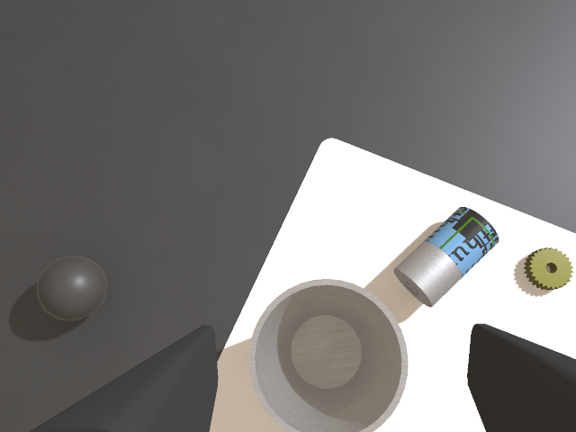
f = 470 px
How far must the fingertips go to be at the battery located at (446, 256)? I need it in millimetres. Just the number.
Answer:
185
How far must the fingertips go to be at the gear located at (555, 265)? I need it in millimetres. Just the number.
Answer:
243
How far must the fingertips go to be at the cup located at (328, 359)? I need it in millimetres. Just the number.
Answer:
192
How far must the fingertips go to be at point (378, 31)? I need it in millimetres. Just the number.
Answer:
309
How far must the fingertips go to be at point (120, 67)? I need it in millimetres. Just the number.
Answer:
332
